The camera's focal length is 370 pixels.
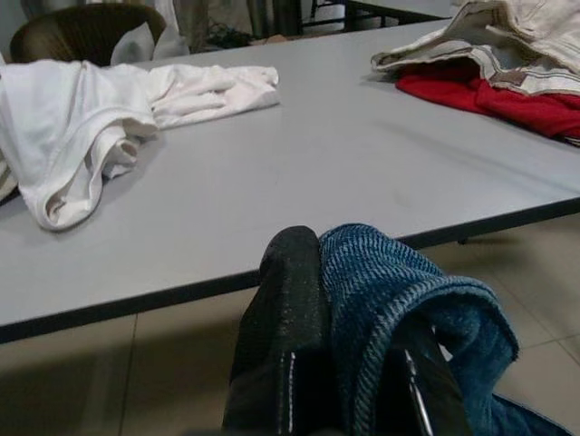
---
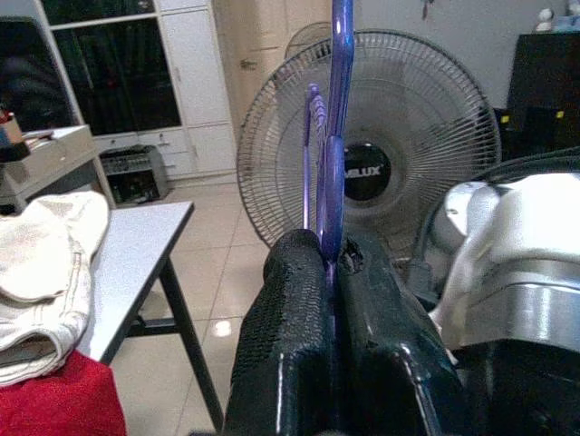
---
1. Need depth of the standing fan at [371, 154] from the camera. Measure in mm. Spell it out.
Five hundred seventy-three millimetres
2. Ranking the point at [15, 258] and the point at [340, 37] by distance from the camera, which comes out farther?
The point at [15, 258]
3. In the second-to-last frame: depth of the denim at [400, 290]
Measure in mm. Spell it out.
Sixty millimetres
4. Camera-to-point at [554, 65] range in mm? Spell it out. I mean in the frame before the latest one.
Four hundred eighteen millimetres
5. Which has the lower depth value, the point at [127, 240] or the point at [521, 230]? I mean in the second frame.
The point at [521, 230]
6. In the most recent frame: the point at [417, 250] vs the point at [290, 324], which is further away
The point at [417, 250]
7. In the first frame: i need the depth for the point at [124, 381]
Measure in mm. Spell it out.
Nine hundred fifty-six millimetres
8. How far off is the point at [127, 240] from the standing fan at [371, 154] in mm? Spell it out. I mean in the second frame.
Three hundred eighty-nine millimetres
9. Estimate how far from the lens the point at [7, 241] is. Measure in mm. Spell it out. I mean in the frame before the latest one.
Two hundred eighty-seven millimetres
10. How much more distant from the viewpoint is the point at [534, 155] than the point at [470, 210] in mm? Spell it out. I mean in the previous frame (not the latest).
Fifty-seven millimetres
